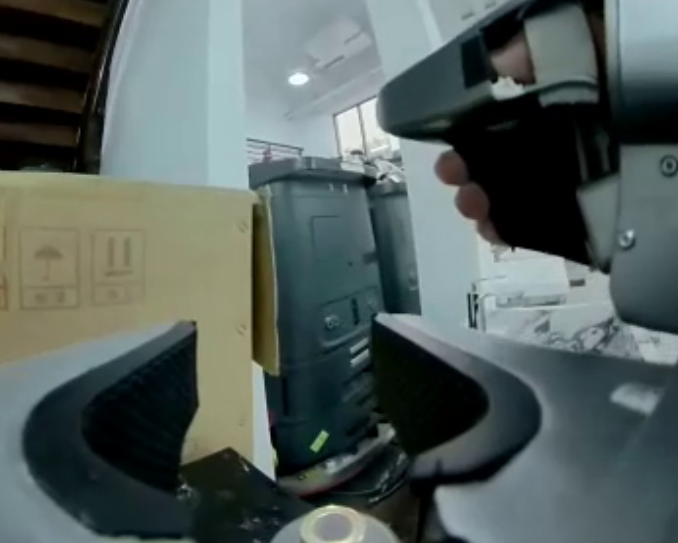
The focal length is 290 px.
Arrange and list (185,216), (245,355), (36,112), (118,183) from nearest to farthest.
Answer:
(118,183) < (185,216) < (245,355) < (36,112)

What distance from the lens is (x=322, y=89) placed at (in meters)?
6.191

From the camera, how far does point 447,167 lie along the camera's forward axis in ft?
0.463

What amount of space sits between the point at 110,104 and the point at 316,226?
1.743m

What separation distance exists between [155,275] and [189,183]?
1.294 feet

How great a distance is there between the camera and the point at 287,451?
84.8 centimetres

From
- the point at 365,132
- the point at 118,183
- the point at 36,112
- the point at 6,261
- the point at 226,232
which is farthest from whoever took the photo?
the point at 365,132

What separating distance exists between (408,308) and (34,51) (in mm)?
2338

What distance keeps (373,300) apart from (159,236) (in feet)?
2.918

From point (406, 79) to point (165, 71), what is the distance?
0.917 metres

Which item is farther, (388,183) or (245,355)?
(388,183)

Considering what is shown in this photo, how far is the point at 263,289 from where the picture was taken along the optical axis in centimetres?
39.3

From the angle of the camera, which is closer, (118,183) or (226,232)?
(118,183)

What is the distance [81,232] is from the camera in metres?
0.194

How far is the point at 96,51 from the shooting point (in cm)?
90.6

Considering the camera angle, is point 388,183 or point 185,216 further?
point 388,183

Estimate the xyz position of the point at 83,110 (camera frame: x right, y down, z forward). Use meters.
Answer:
(-1.477, -0.856, 1.128)

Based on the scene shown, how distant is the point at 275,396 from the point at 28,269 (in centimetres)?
76.4

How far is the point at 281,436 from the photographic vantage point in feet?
2.760

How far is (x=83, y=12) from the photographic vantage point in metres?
0.714

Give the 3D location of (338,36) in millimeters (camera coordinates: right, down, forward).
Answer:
(178, -4438, 4538)

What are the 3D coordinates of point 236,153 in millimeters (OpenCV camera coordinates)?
(-211, -239, 551)

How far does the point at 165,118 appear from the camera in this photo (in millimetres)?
654
